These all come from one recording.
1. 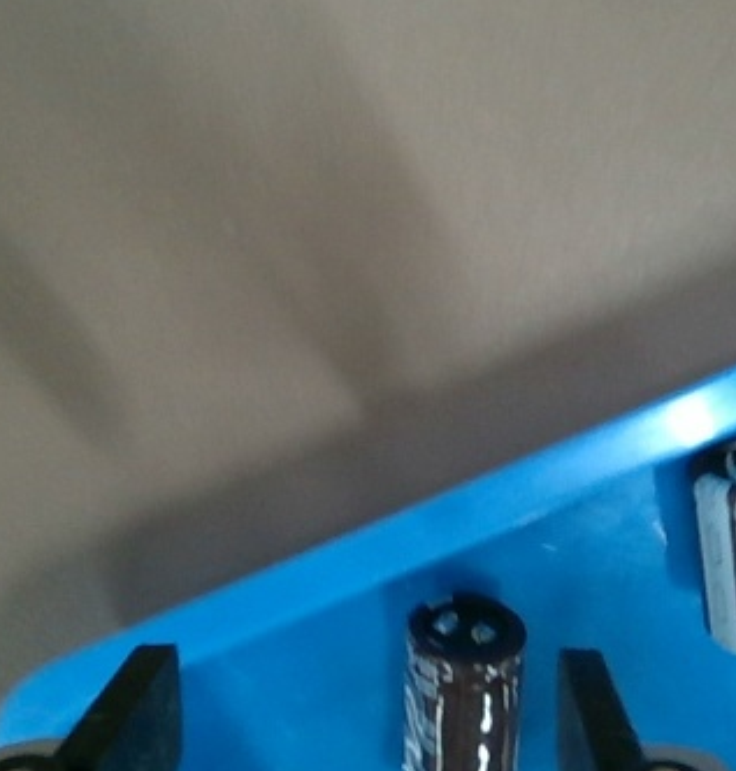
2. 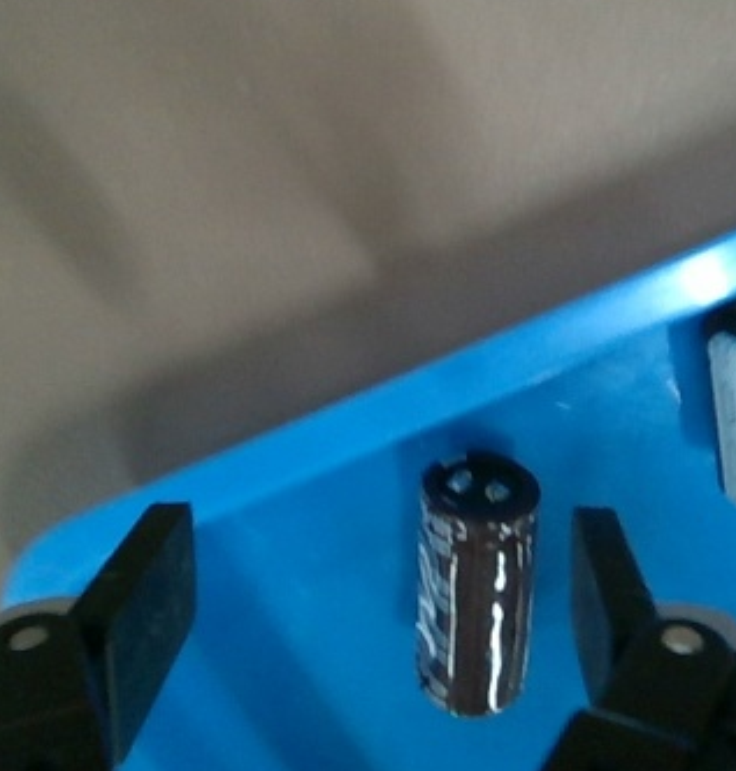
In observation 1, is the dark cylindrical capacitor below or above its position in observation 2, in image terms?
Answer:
Below.
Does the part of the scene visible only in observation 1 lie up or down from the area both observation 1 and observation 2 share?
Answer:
Up.
